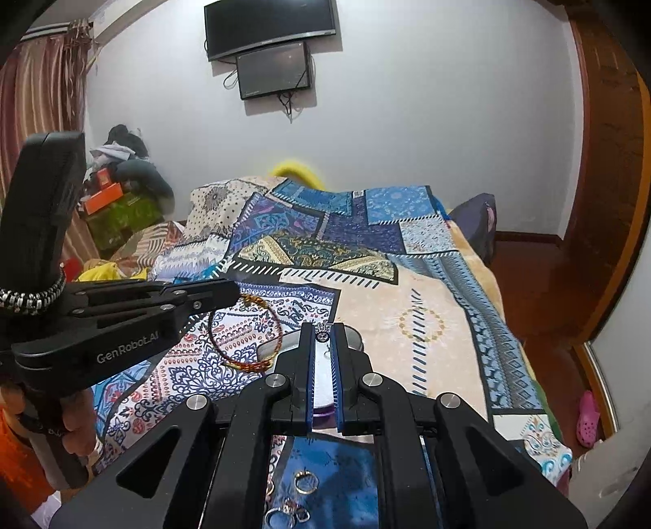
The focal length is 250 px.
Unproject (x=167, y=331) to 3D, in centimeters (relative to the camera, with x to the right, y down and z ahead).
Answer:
(-6.3, 2.6, 8.9)

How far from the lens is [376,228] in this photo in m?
0.647

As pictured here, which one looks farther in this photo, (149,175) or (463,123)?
(149,175)

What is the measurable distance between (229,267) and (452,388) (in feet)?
1.078

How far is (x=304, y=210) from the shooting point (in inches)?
28.78

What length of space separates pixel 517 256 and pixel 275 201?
160.1cm

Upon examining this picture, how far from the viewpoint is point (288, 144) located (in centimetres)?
132.5

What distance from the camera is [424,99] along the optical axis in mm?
1051

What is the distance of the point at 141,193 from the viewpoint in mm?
1387

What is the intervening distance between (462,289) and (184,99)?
69.43 inches

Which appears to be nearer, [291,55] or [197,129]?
[291,55]

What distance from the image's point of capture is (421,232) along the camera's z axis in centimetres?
58.8

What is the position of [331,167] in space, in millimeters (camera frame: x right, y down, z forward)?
(83, -590, 1370)

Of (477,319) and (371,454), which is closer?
(371,454)

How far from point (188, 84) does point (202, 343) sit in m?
1.665

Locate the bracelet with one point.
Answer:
(248, 366)

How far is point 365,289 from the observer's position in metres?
0.327

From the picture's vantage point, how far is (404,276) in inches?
13.65

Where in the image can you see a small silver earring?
[322,336]
